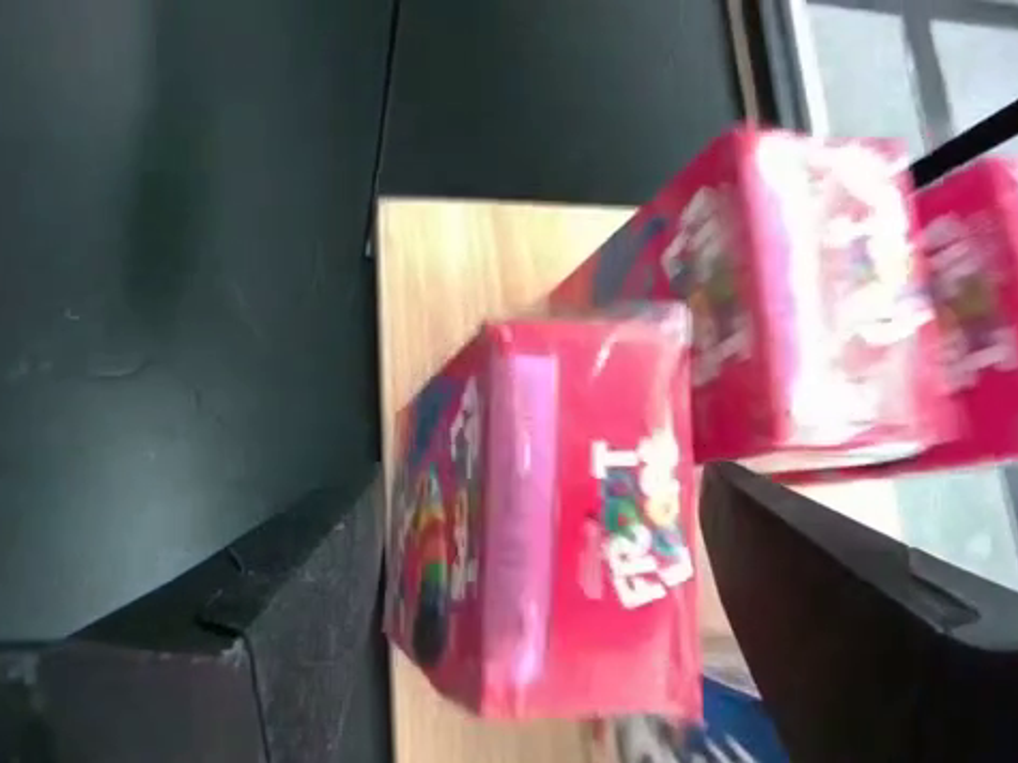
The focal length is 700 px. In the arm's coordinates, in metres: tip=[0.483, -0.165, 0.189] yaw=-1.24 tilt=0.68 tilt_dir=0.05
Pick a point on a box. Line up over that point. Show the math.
Box: pixel (514, 415)
Going straight down, the gripper lands at: (562, 500)
Error right in the image ≈ -0.008 m
Error up in the image ≈ 0.013 m
Image right, in the arm's axes = (cos(yaw), sin(yaw)) = (cos(-1.24), sin(-1.24)) = (0.325, -0.946)
Image up, in the arm's axes = (-sin(yaw), cos(yaw)) = (0.946, 0.325)
Move = error right × image right + error up × image up = -0.008 × (0.325, -0.946) + 0.013 × (0.946, 0.325) = (0.010, 0.012) m
Target = tip + move = (0.483, -0.165) + (0.010, 0.012) = (0.493, -0.153) m
Distance to move = √(0.010² + 0.012²) = 0.016 m
Lined up to begin with (within 0.02 m)? 0.016 < 0.02, so yes
